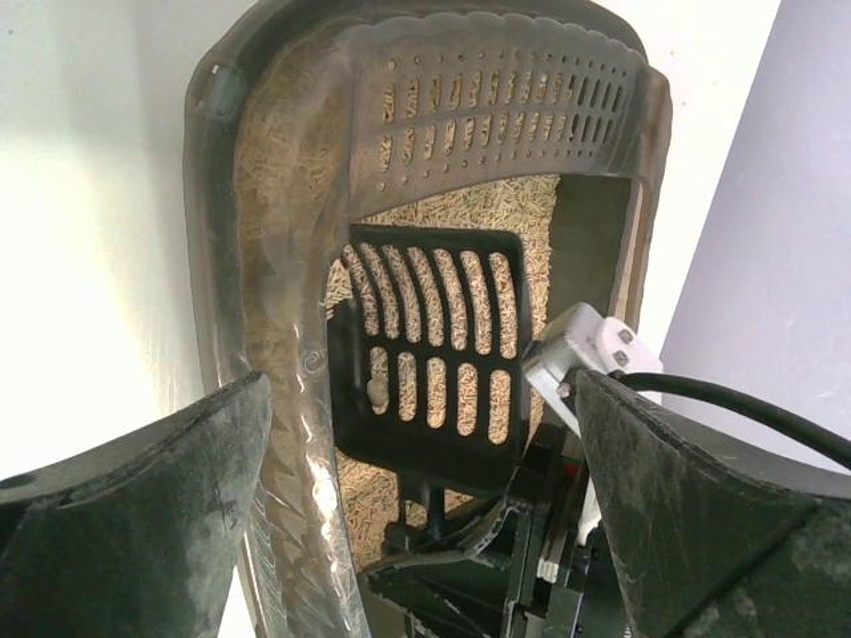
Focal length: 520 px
(1) whats the distance to the small black slotted scoop near [471, 461] from the gripper fingers
(Unit: centimetres)
Solution: 8.8 cm.
